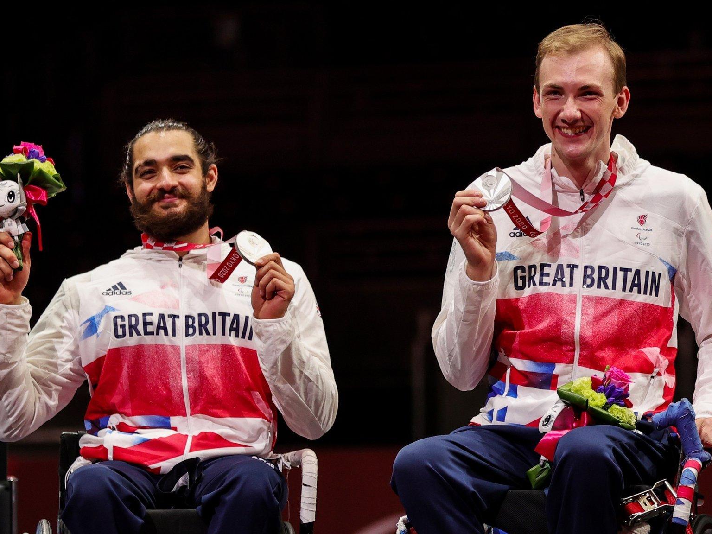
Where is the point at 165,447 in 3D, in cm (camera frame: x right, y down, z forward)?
(-54, 52, 614)

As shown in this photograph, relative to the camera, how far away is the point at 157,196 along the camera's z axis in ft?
22.0

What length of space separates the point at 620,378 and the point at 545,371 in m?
0.43

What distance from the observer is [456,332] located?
579 centimetres

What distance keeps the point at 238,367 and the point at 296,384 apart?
14.3 inches

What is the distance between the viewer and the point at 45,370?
6.55m

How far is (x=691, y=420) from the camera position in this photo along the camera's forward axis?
502cm

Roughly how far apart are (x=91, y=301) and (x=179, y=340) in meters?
0.35

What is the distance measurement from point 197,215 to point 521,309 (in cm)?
129

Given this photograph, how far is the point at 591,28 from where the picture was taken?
605 centimetres

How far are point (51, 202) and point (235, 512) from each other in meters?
12.1

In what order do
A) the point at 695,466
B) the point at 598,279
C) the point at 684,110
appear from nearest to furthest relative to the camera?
the point at 695,466, the point at 598,279, the point at 684,110

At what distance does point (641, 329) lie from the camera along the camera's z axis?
582 centimetres

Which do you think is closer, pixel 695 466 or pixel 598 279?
pixel 695 466

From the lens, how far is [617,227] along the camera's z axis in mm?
5965

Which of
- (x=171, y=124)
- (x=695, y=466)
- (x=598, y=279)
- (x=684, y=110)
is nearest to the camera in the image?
(x=695, y=466)

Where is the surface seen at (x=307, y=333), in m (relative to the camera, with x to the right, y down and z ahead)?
(-0.15, 0.20, 6.58)

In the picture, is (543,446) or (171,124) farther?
(171,124)

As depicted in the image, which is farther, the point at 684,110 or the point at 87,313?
the point at 684,110

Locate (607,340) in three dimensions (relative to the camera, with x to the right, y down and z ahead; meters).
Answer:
(0.68, 0.20, 5.77)

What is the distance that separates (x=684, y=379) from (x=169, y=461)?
5.93 meters

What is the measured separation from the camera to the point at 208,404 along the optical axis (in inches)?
249

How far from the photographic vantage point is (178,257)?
675cm
